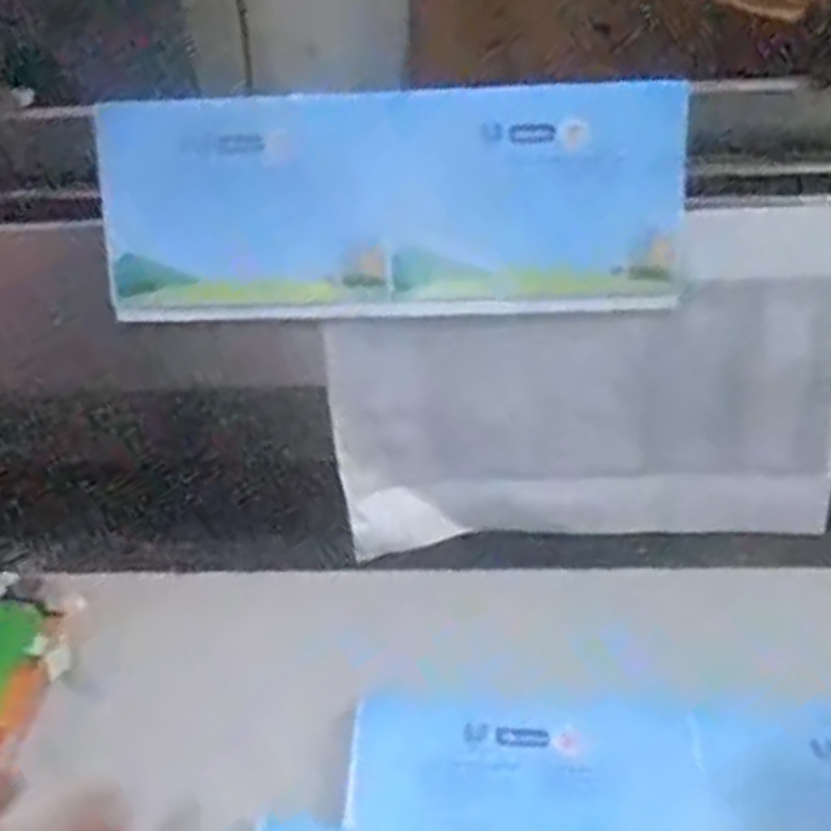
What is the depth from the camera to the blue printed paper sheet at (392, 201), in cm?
54.9
